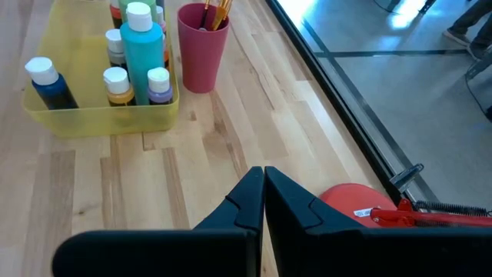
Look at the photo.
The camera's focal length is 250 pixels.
**Question:** Would the NumPy slice img[:, img.shape[1] // 2:] include the blue bottle located at (141, 31)?
**Answer:** no

**Question:** If the picture were mirrored horizontally, on which side of the magenta cup would the white cap located at (40, 68) show up, left or right?
**Answer:** right

**Question:** Were the blue bottle located at (141, 31) and the white cap located at (40, 68) swapped, would the camera then see the white cap located at (40, 68) to the left or right of the blue bottle located at (141, 31)?
**Answer:** right

**Question:** Is a right pan the correct fix for the yellow tray located at (74, 41) being off-centre?
**Answer:** no

